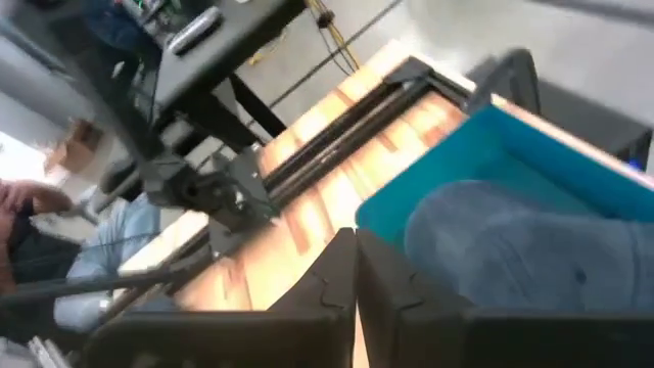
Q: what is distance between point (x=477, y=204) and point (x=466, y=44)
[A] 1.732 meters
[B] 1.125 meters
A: A
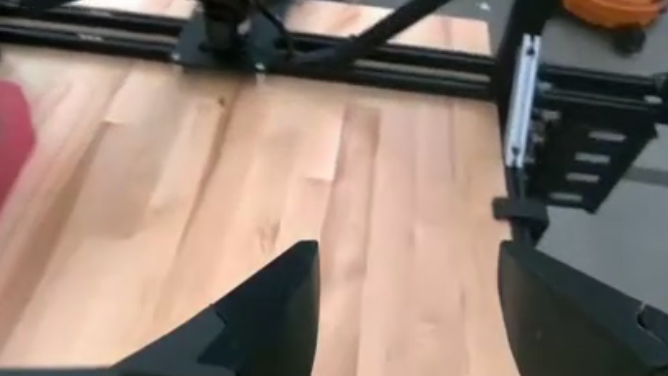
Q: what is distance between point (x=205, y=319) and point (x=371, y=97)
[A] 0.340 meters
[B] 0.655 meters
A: B
